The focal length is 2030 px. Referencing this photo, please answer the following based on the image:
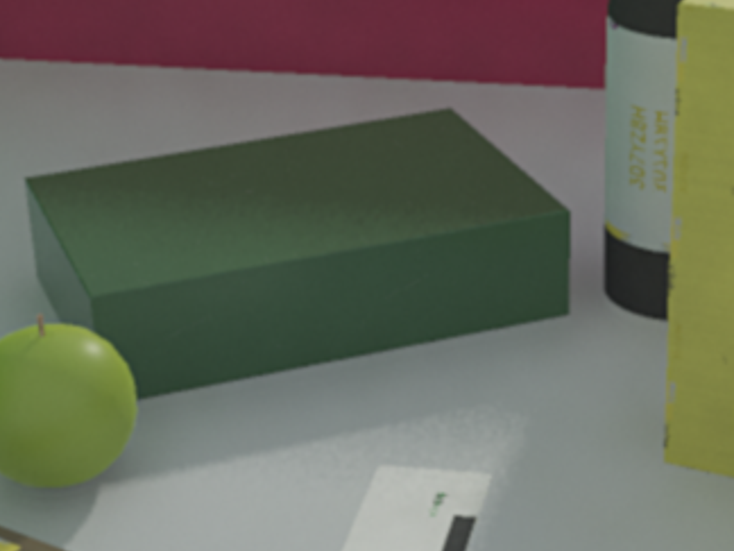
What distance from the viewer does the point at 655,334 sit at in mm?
1063

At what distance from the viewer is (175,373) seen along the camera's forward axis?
3.347ft

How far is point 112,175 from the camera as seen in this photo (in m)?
1.130

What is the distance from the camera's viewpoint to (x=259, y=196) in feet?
3.591

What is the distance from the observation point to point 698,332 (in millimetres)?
906

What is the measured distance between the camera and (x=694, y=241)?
2.918ft

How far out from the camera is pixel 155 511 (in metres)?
0.922

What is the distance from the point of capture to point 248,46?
1458 millimetres

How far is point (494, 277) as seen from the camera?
106.2 centimetres
